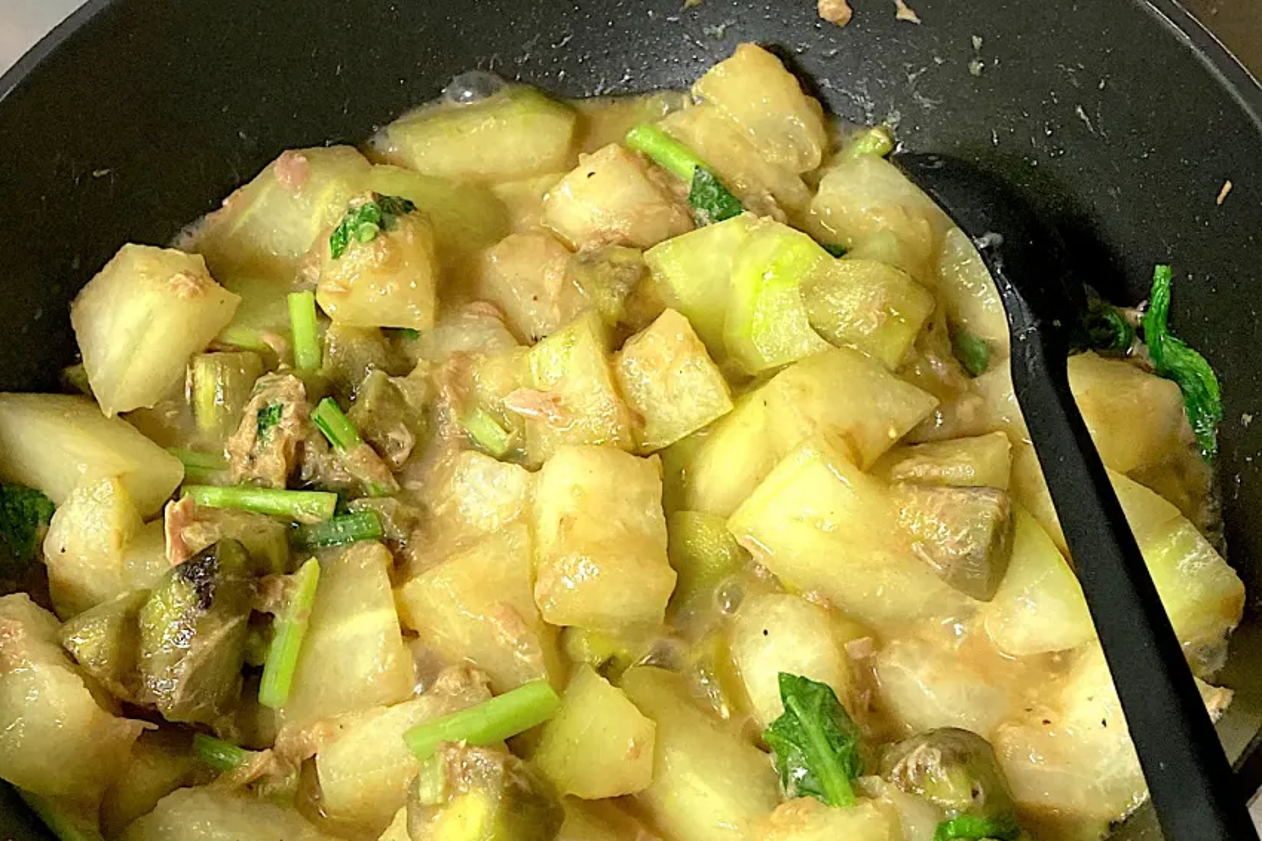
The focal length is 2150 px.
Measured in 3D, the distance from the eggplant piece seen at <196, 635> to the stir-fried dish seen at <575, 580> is sixty-six millimetres.
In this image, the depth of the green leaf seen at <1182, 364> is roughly three hundred ninety-six millimetres.
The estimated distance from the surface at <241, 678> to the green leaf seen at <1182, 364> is one hundred eighty-one millimetres.
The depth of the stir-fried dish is three hundred sixty-nine millimetres.
